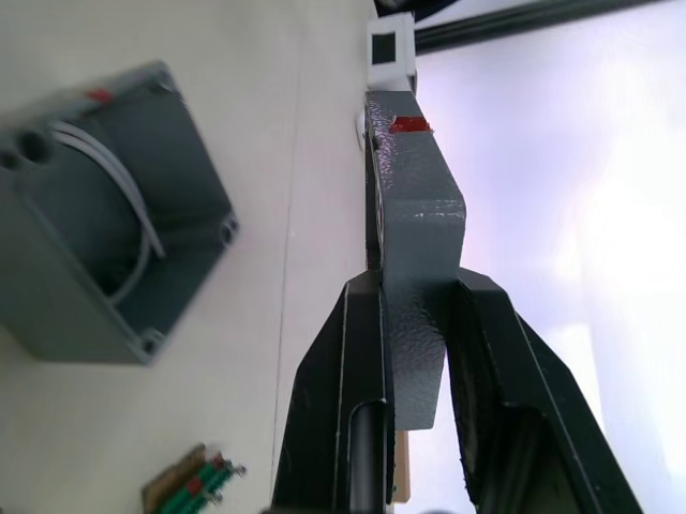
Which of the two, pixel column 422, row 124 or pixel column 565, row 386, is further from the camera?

Looks like pixel column 422, row 124.

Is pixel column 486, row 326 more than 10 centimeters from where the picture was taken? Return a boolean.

false

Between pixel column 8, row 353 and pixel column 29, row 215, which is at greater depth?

The farther one is pixel column 8, row 353.

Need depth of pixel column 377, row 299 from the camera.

It's roughly 7.9 centimeters from the lens.

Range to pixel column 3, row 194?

Somewhere near 9.4 centimeters.

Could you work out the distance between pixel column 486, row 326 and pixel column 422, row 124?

Approximately 6.0 centimeters.

